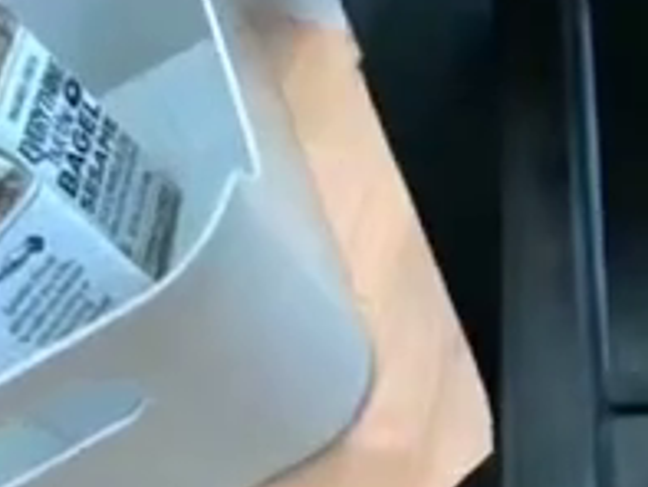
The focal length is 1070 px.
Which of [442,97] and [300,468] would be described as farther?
[300,468]

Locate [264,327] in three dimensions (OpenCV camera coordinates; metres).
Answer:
(-0.011, 0.018, 0.241)

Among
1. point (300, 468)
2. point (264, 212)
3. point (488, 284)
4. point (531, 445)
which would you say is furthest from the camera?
point (300, 468)

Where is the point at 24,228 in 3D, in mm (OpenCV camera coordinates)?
(-64, -3, 263)

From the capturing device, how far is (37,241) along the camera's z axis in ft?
0.87

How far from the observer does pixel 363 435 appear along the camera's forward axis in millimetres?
276

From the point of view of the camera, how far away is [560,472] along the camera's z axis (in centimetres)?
6.3

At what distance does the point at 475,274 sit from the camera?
0.09 m

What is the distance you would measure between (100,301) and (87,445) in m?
0.04

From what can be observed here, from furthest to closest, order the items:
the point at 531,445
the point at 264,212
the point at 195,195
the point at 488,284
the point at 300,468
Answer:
the point at 195,195, the point at 300,468, the point at 264,212, the point at 488,284, the point at 531,445

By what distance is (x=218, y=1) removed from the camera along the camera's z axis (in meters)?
0.32

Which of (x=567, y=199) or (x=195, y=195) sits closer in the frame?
(x=567, y=199)

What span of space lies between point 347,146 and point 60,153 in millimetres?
83

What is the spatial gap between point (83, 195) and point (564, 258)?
0.25m

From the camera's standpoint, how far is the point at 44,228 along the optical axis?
10.46 inches

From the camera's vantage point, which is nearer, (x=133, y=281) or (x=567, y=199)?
(x=567, y=199)

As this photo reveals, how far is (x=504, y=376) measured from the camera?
2.67 inches

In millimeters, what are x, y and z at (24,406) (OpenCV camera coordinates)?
(-57, 32, 231)

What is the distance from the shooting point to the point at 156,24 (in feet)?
1.29

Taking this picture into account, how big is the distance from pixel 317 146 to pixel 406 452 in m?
0.12

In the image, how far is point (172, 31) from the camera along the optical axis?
0.40m

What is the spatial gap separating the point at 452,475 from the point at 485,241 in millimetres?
182
